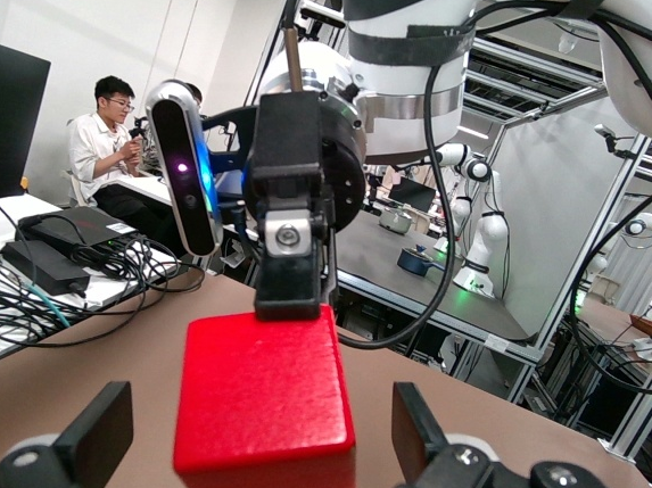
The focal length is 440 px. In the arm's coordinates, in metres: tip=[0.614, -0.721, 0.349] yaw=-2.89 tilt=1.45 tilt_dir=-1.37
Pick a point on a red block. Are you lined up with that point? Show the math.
Red block: at (263, 421)
Where the gripper would land, going straight down: (263, 391)
Gap right in the image ≈ -0.001 m
Gap up in the image ≈ -0.030 m
Image right, in the arm's axes = (cos(yaw), sin(yaw)) = (cos(-2.89), sin(-2.89)) = (-0.969, -0.249)
Image up, in the arm's axes = (-sin(yaw), cos(yaw)) = (0.249, -0.969)
Move = gap right × image right + gap up × image up = -0.001 × (-0.969, -0.249) + (-0.030) × (0.249, -0.969) = (-0.007, 0.029) m
Target = tip + move = (0.614, -0.721) + (-0.007, 0.029) = (0.607, -0.692) m
Length of the move = √((-0.007)² + 0.029²) = 0.030 m
Lined up (within 0.02 m)? 0.030 ≥ 0.02, so no
